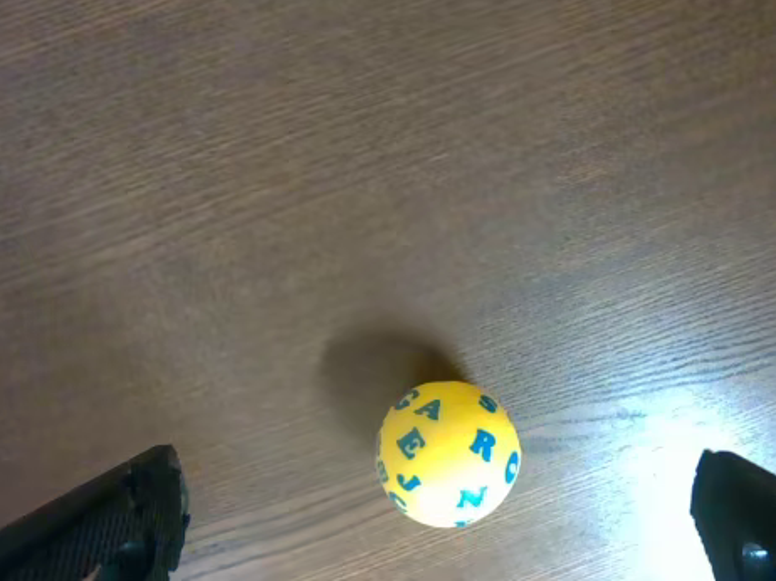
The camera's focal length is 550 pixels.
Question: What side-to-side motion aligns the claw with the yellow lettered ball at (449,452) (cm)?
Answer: Right by 0.1 cm

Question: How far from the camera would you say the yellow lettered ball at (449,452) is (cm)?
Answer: 22.7 cm

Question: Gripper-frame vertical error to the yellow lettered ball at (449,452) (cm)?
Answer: Down by 9.0 cm

